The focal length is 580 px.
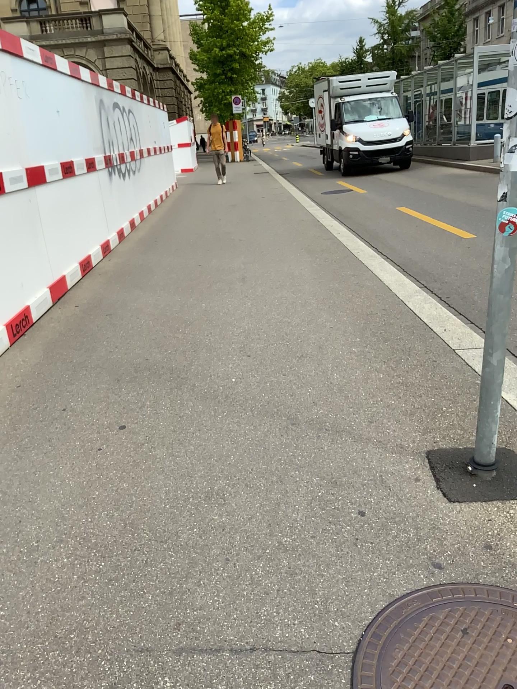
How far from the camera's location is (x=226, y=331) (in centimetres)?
405

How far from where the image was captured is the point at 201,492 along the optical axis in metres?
2.25

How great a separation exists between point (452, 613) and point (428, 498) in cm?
54

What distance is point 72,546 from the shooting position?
1.99 meters

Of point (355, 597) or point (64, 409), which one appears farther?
point (64, 409)

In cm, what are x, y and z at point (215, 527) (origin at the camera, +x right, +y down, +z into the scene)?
(-16, 66, 206)

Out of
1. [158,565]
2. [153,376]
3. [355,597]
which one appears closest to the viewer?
[355,597]

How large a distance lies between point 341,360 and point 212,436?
1106 mm

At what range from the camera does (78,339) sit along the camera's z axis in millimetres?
4031

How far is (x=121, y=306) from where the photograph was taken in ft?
15.5

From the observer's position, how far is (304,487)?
89.1 inches

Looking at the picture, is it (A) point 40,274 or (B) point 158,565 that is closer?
(B) point 158,565

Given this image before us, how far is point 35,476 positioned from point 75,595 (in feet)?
2.49

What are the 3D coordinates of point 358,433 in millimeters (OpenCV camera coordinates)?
(449, 414, 2629)

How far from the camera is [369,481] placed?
2277mm

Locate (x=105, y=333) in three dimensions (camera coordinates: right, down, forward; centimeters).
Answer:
(-110, -6, 411)

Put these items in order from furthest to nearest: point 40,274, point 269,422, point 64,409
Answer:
point 40,274 > point 64,409 > point 269,422

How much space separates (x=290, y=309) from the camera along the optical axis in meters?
4.47

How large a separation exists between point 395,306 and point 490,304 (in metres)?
2.47

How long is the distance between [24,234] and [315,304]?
2347 millimetres

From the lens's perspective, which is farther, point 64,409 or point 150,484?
point 64,409

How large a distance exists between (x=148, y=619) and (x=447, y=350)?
2.54 m

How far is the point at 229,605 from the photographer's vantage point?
1719mm
